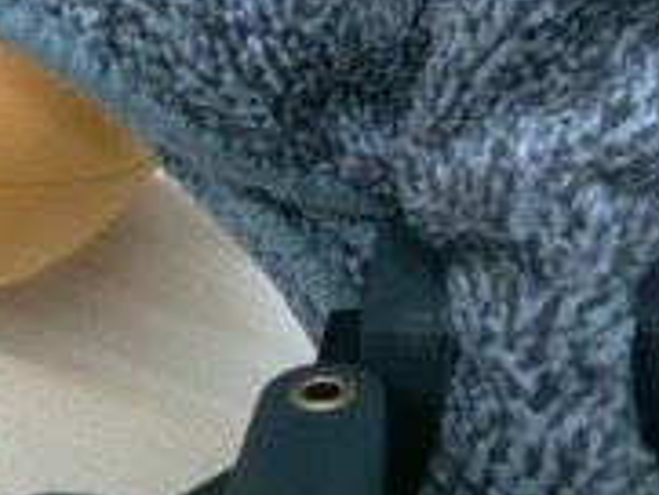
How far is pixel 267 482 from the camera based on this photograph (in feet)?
0.202

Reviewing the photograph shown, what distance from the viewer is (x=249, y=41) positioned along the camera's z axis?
0.084 m

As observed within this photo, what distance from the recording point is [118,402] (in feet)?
0.650

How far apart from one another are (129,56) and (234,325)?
12.8 cm

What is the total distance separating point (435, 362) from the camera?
0.077m

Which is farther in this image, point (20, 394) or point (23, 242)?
point (20, 394)

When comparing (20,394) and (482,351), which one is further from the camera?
(20,394)

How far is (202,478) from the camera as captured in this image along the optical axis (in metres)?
0.189

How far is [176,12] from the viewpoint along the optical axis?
0.083 m

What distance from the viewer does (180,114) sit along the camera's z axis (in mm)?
88

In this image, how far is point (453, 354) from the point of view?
7.8 cm

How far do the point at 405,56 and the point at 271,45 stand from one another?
0.015m

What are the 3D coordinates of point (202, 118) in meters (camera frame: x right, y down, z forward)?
(-0.014, -0.014, 0.088)

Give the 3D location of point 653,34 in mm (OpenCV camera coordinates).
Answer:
(31, -20, 72)

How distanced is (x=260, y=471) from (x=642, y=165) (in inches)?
1.71

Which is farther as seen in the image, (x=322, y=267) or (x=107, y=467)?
(x=107, y=467)

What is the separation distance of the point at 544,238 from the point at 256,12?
0.038m
